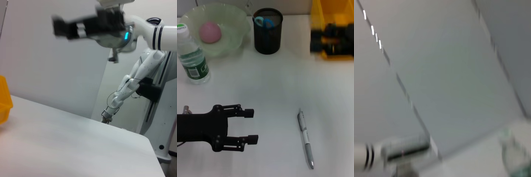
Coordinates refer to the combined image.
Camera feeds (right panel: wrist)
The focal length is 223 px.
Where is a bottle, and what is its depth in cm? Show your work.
Location: (515, 155)
Opposite edges: (503, 163), (528, 153)
Size in the image = √((528 - 503)² + (163 - 153)²) = 27 px
True size ≈ 5.5 cm
Depth = focal length × true size / size in the image = 223 × 5.5 / 27 = 45.4 cm
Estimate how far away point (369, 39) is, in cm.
82.2
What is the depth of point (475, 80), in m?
0.896
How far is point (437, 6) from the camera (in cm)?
86.2
